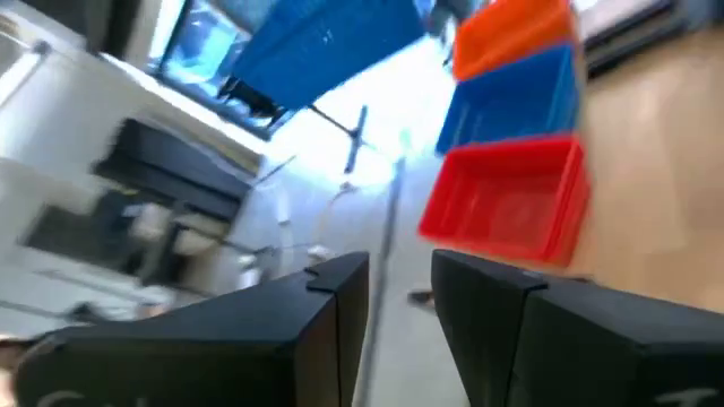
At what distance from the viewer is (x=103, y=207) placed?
12.438 feet

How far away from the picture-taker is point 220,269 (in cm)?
431.1

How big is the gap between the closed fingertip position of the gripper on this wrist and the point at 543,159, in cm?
29.9

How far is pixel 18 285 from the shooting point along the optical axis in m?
3.318

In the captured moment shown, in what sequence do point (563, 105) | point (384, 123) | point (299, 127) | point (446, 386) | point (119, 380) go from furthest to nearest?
1. point (299, 127)
2. point (384, 123)
3. point (446, 386)
4. point (563, 105)
5. point (119, 380)

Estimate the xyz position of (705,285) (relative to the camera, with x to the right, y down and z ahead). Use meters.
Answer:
(0.350, 0.081, 0.373)

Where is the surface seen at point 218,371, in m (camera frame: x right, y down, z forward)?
(-0.015, 0.016, 0.036)

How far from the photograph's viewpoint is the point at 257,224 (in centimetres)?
431.7

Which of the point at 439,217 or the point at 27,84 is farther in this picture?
the point at 27,84

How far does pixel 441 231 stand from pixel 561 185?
0.155m

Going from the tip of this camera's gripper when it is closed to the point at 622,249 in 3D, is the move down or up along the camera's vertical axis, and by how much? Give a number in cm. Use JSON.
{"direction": "down", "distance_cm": 3.3}

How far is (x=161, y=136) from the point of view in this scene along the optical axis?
4.329 meters

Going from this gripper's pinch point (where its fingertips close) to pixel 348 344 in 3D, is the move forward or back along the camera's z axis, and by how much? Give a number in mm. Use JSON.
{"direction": "back", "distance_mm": 38}

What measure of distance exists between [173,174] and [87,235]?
1.088 meters

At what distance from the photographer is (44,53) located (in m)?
3.638

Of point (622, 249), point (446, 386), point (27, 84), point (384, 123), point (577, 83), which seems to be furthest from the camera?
point (27, 84)

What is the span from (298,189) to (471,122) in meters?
3.470

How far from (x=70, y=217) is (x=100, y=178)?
1.569 feet

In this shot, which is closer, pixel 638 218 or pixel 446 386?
pixel 638 218

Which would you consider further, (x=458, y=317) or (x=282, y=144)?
(x=282, y=144)

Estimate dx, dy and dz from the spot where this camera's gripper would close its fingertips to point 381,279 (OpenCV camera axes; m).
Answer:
(0.088, 0.405, 2.032)

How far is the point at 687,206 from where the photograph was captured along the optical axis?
414mm

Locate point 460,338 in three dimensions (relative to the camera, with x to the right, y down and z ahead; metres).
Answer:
(0.022, 0.029, 0.082)

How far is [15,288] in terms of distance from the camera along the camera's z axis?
3302 millimetres

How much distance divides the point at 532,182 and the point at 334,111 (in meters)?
3.898

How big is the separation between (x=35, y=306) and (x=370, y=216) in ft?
10.934

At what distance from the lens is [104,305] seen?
368.5 cm
